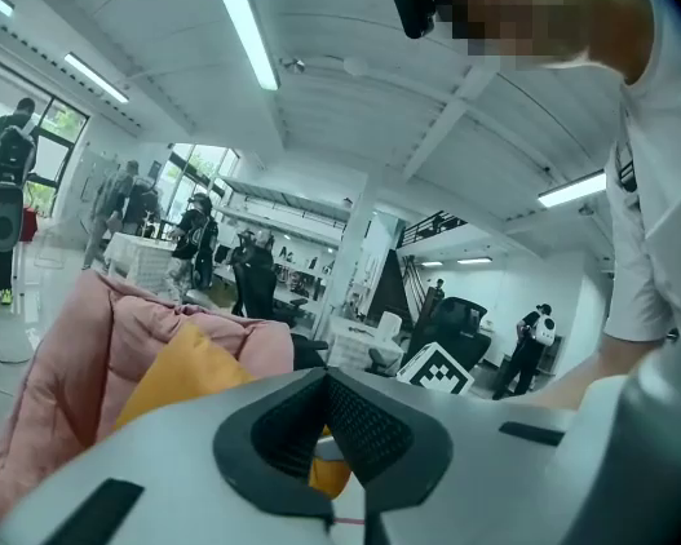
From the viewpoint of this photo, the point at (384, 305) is 17 feet away.
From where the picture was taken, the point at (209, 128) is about 8 feet away.
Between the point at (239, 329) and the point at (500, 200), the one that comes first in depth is the point at (239, 329).
